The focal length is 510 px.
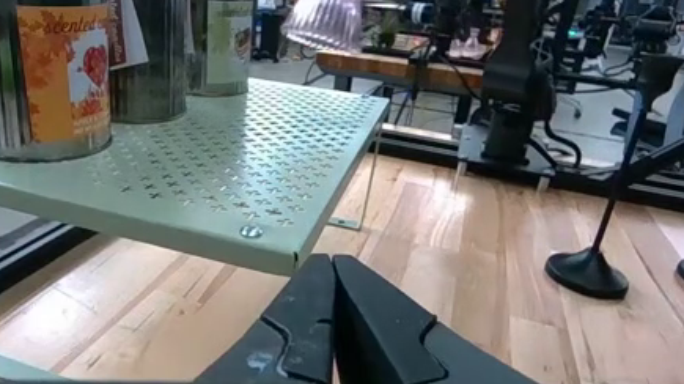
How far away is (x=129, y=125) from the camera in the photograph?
1.075ft

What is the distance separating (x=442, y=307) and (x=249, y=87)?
0.26 m

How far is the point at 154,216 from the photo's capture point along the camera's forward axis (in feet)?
0.69

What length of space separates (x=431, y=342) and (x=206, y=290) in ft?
1.18

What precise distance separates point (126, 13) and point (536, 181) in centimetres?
58.2

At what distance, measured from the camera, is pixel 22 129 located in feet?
0.78

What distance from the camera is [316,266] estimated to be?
9.8cm

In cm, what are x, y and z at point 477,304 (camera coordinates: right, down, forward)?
(11.1, 9.4, 43.8)

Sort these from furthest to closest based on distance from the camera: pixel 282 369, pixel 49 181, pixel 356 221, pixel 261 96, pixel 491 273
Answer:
pixel 356 221
pixel 491 273
pixel 261 96
pixel 49 181
pixel 282 369

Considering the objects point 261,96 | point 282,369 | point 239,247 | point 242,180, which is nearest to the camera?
point 282,369

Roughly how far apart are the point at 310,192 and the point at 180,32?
0.17 metres

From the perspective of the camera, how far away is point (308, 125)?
0.38 metres

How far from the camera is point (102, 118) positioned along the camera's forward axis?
272 mm

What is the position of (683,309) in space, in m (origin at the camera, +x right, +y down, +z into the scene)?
(0.295, 0.102, 0.473)

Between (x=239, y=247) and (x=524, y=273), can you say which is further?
(x=524, y=273)

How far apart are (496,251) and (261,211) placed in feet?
1.19

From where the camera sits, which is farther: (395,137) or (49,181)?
(395,137)

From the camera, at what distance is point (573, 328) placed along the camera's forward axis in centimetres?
42.4

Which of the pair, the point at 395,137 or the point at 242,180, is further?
the point at 395,137

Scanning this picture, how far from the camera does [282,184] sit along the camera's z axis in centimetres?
26.1

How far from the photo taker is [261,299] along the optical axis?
1.309 feet

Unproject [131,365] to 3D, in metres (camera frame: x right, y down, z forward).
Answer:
(-0.137, 0.113, 0.315)

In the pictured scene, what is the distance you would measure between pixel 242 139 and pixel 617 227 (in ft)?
1.62
